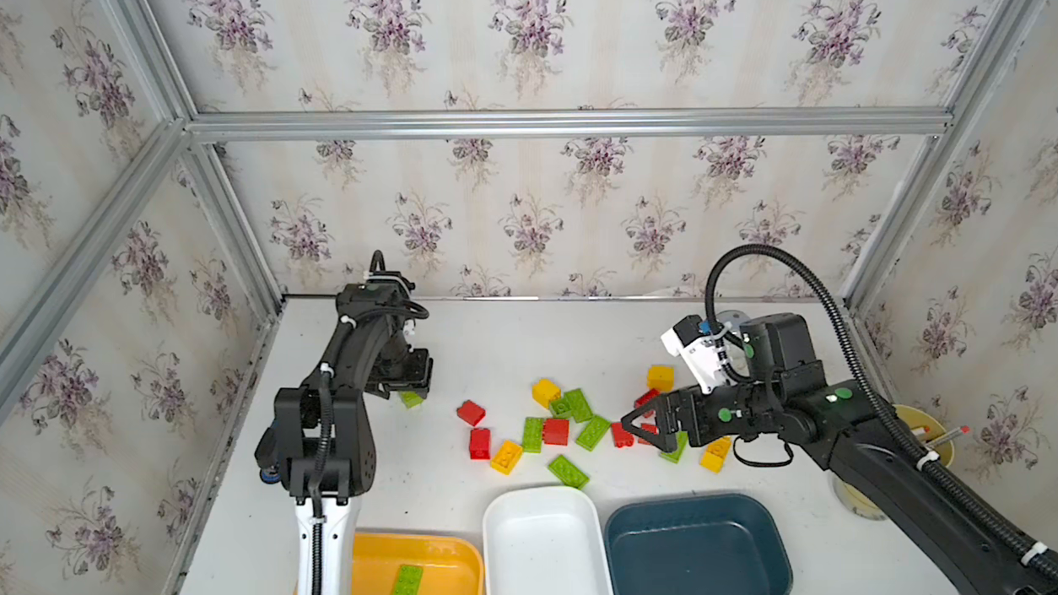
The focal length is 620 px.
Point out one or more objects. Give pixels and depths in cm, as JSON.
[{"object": "long green lego brick", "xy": [407, 578], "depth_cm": 86.7}, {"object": "dark teal plastic tray", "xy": [686, 557], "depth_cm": 91.6}]
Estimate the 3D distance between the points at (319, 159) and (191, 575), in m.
0.70
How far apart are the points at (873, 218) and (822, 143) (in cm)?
20.3
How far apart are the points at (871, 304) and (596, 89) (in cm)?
71.4
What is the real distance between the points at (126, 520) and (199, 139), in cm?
57.5
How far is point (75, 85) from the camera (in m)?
0.76
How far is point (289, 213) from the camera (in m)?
1.16
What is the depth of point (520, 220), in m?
1.17
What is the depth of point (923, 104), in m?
0.99
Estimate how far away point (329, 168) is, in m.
1.10
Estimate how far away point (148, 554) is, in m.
0.88
